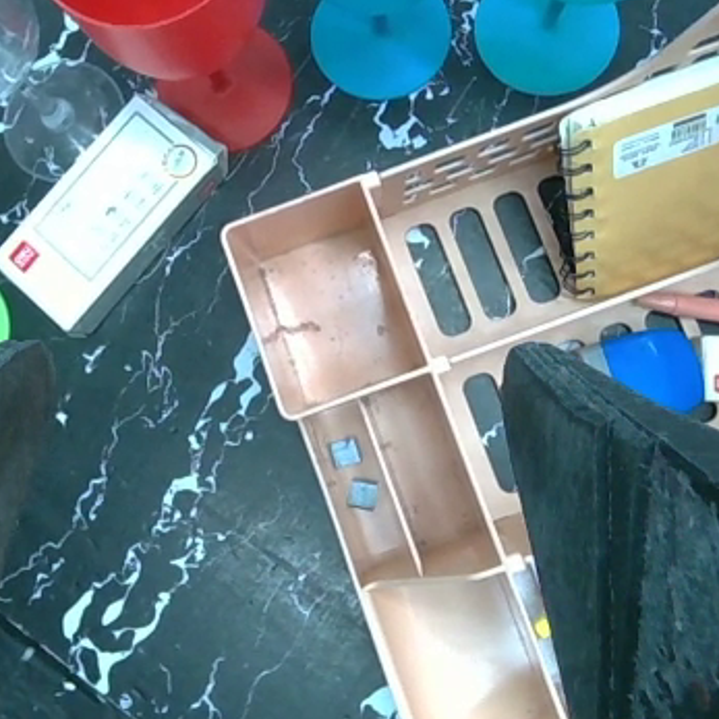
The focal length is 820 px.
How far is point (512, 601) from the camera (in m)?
0.36
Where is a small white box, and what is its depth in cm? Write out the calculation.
Location: (114, 210)
Edge pixels: (35, 302), (189, 123)
Size in pixels = √((189 − 35)² + (302 − 123)²) = 236 px
True size ≈ 11.5 cm
Distance = focal length × true size / size in pixels = 820 × 11.5 / 236 = 40.0 cm
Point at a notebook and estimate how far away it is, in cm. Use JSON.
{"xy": [653, 152], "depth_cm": 34.3}
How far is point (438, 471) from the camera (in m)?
0.39
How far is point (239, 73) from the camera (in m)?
0.43
